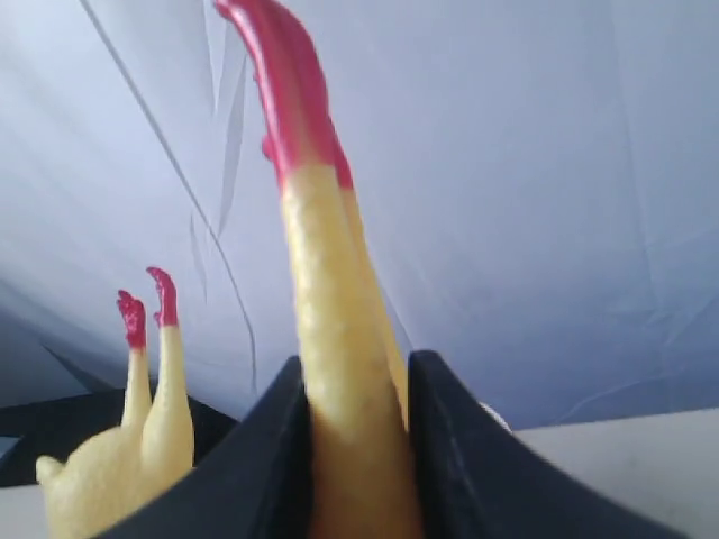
camera range to the point at x=214, y=293 ... 62.1 cm.
which nearer the point at x=114, y=39 vs the point at x=445, y=344 ... The point at x=114, y=39.
farther one between the point at x=136, y=449 and the point at x=140, y=96 ... The point at x=140, y=96.
distance from the point at x=140, y=96 to the point at x=666, y=140 ... 42.6 cm.
front-most of the point at x=163, y=473, the point at x=666, y=140 ... The point at x=163, y=473.
